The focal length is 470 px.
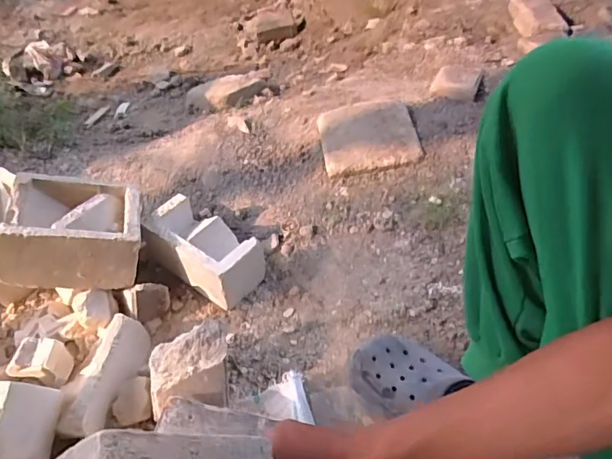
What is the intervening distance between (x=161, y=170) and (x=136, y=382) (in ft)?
1.65

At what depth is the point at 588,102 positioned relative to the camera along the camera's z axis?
0.36 m

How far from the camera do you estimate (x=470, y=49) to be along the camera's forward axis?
129.4 centimetres

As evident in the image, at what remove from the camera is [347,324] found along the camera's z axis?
76.9 cm

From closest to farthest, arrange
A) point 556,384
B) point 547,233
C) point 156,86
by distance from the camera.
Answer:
1. point 556,384
2. point 547,233
3. point 156,86

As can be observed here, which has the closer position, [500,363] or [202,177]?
[500,363]

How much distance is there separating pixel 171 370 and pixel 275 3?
1863 mm

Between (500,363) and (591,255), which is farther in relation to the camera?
(500,363)

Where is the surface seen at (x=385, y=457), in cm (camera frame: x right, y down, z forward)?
(6.5, 18.5, 38.5)

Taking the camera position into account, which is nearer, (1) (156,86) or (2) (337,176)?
(2) (337,176)

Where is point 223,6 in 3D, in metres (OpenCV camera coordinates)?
(-0.360, -0.978, 2.075)

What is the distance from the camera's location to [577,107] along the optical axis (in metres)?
0.36

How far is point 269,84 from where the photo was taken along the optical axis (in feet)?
5.15

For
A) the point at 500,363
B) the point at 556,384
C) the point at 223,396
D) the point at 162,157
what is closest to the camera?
the point at 556,384

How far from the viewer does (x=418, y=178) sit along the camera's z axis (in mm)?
942

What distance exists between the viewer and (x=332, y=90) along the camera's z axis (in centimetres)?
121.7

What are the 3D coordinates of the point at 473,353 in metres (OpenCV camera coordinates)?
(0.188, 0.139, 0.531)

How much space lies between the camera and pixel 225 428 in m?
0.59

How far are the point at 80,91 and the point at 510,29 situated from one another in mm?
1430

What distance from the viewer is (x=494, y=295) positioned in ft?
1.53

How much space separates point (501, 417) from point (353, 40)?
151.5 cm

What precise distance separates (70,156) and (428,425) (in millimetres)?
1019

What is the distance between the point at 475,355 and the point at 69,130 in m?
1.36
